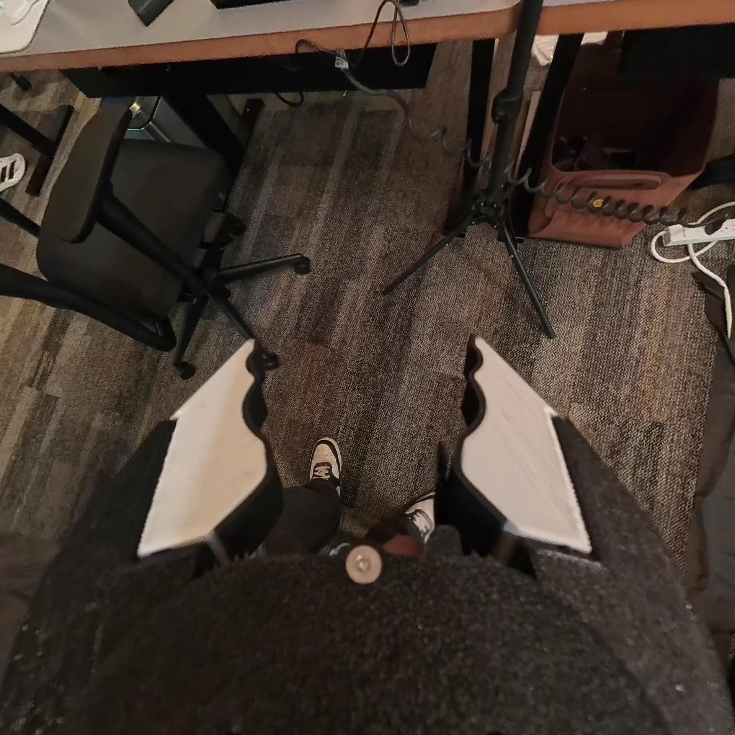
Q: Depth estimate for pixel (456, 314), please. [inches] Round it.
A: 41 inches
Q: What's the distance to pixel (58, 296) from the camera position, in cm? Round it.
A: 54 centimeters
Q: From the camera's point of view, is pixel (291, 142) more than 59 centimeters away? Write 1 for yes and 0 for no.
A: 1
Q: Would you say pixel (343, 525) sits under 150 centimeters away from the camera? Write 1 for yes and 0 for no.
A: 1
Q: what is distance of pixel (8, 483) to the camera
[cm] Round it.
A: 139 centimeters
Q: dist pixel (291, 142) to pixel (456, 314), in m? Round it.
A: 1.06 meters
